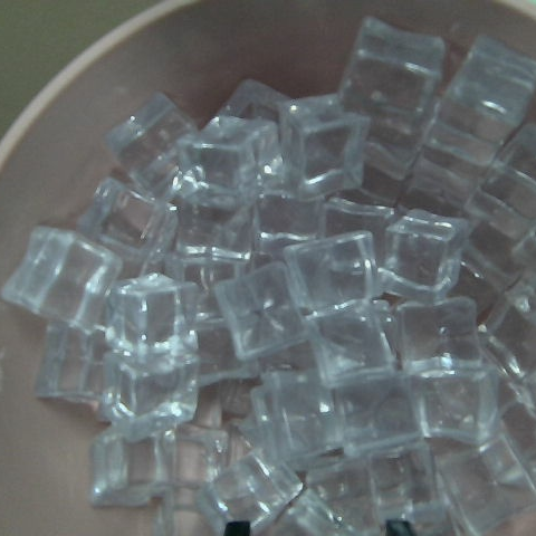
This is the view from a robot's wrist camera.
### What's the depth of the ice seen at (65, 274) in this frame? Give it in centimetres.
The ice seen at (65, 274) sits about 15.7 cm away.

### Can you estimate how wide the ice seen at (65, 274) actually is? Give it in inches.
1.0 in

